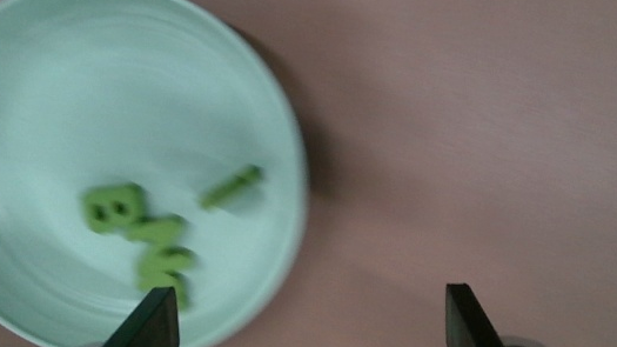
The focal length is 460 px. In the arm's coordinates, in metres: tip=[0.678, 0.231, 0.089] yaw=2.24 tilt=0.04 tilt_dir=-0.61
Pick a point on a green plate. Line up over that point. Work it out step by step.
Green plate: pixel (102, 81)
Where the gripper would land: (327, 211)
Gap right in the image ≈ -0.119 m
Gap up in the image ≈ 0.074 m
Image right, in the arm's axes = (cos(yaw), sin(yaw)) = (cos(2.24), sin(2.24)) = (-0.620, 0.784)
Image up, in the arm's axes = (-sin(yaw), cos(yaw)) = (-0.784, -0.620)
Move = gap right · image right + gap up · image up = -0.119 · (-0.620, 0.784) + 0.074 · (-0.784, -0.620) = (0.016, -0.139) m
Goal = tip + move = (0.678, 0.231) + (0.016, -0.139) = (0.694, 0.092) m
Length of the move = √(0.016² + (-0.139)²) = 0.140 m
Lined up already (within 0.02 m)? 0.140 ≥ 0.02, so no
